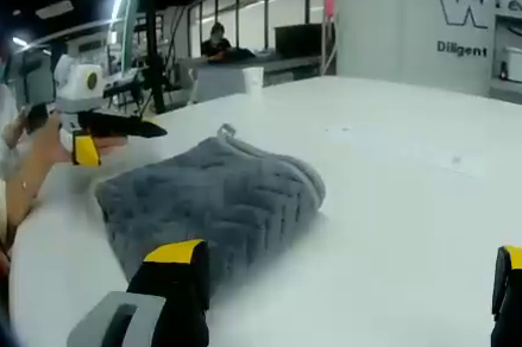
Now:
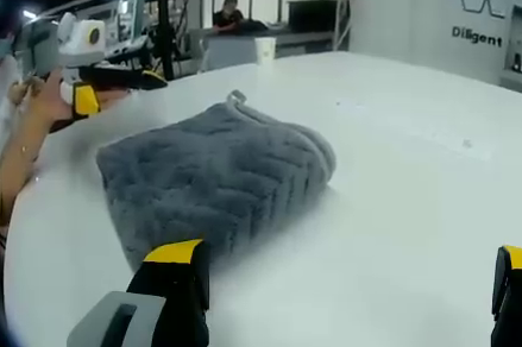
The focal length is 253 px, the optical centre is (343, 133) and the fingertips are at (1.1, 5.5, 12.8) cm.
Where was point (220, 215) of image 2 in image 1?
[217, 246]
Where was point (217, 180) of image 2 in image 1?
[212, 212]
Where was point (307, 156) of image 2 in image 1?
[297, 186]
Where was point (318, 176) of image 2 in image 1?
[308, 204]
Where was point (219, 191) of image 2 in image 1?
[215, 224]
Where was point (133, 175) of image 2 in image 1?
[132, 209]
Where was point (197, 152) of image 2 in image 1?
[193, 186]
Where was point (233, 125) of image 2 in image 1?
[225, 159]
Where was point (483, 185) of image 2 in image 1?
[474, 200]
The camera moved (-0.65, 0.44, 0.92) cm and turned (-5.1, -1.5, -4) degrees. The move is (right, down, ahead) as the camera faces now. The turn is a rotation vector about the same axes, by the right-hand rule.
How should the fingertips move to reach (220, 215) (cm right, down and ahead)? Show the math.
In image 1: (217, 246)
Lens distortion: too large to triangulate
Estimated depth ~ 13.4 cm
Right of the camera ~ -7.4 cm
Down from the camera ~ 5.0 cm
From the fingertips = (right, down, depth) - fingertips = (-7.4, 5.0, 13.4) - (1.1, 5.5, 12.8) = (-8.5, -0.5, 0.6) cm
Would closing now pinch that exact spot? no
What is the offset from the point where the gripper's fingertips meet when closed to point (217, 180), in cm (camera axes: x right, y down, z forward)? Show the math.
In image 1: (212, 212)
Lens distortion: too large to triangulate
Estimated depth ~ 14.9 cm
Right of the camera ~ -8.3 cm
Down from the camera ~ 3.1 cm
From the fingertips = (right, down, depth) - fingertips = (-8.3, 3.1, 14.9) - (1.1, 5.5, 12.8) = (-9.4, -2.4, 2.1) cm
Would closing now pinch that exact spot? no
